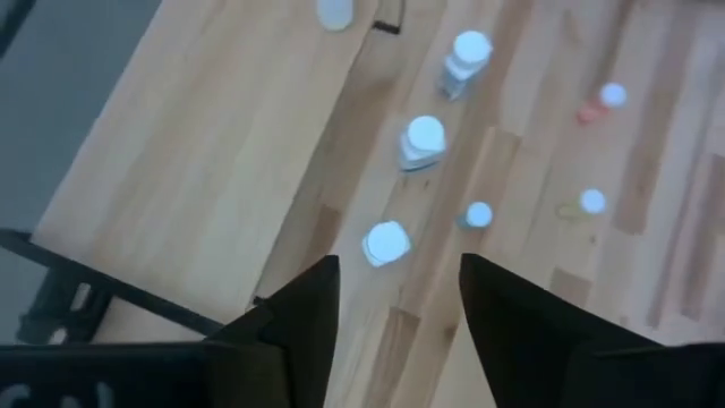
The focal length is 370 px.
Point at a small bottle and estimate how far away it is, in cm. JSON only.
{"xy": [465, 62], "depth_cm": 41.2}
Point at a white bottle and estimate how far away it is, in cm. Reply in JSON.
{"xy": [386, 241], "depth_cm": 37.2}
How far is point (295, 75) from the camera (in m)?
0.33
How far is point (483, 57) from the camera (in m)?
0.41
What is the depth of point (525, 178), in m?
0.47
